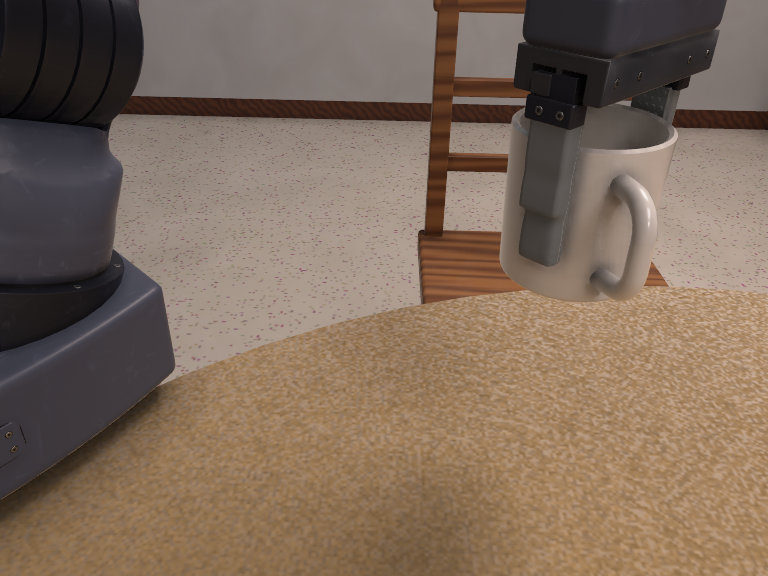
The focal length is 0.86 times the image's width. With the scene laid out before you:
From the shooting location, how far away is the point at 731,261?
2.285 meters

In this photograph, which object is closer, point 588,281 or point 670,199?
point 588,281

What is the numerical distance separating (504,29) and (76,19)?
10.641 ft

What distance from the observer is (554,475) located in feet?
1.507

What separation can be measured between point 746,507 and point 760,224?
2460 millimetres

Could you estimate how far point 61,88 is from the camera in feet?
1.302

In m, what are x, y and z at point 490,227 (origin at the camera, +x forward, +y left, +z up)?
(2.475, -0.399, 0.227)

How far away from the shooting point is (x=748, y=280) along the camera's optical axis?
7.137ft

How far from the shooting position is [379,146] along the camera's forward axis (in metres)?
3.215

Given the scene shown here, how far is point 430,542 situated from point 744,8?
144.51 inches

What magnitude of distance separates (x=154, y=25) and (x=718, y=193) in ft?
9.144

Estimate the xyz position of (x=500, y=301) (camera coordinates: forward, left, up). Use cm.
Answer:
(65.1, -11.5, -1.3)

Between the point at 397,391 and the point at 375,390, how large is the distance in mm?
18

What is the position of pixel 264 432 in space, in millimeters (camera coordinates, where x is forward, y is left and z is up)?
(489, 89, -107)

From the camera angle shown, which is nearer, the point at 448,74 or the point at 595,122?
the point at 595,122

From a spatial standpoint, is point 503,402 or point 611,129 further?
point 503,402

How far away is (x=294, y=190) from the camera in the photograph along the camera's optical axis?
273.4 centimetres

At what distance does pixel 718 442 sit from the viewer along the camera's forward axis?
1.608 feet

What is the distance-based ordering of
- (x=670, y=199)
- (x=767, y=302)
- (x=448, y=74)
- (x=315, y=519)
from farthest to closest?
(x=670, y=199)
(x=448, y=74)
(x=767, y=302)
(x=315, y=519)

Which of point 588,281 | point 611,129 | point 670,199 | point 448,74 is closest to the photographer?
point 588,281

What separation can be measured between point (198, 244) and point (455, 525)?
80.19 inches

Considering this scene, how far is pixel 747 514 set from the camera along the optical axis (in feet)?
1.423

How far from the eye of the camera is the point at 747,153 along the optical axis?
10.619ft
